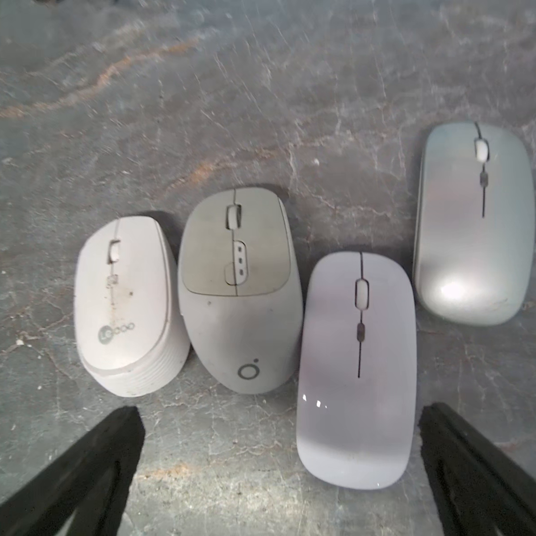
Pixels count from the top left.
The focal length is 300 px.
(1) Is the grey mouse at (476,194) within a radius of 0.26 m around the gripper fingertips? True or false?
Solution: true
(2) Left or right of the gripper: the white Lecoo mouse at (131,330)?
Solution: left
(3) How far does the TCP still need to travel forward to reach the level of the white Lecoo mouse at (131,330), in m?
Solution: 0.063
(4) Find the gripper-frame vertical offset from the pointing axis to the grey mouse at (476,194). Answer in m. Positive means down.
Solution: -0.045
